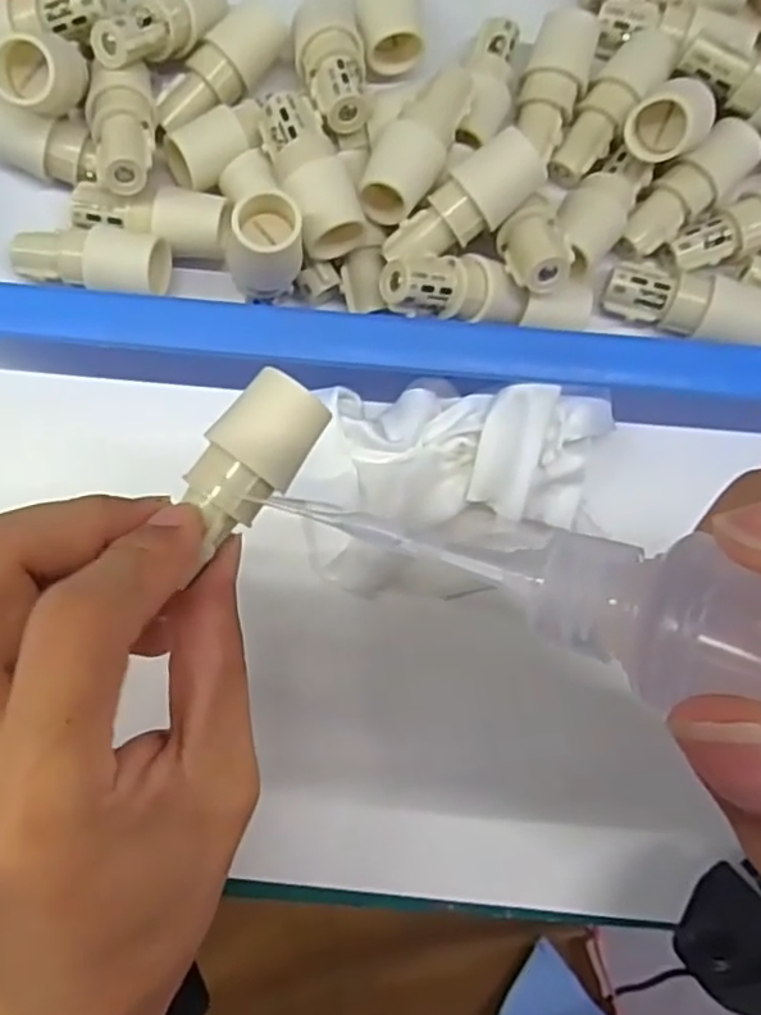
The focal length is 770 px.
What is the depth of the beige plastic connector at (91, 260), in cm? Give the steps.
Endpoints: (10, 249), (171, 264)
Real size: about 5.4 cm
Apparent size = sqrt((171 - 10)^2 + (264 - 249)^2) = 162 px
Depth = focal length * real size / apparent size = 770 * 5.4 / 162 = 25.7 cm
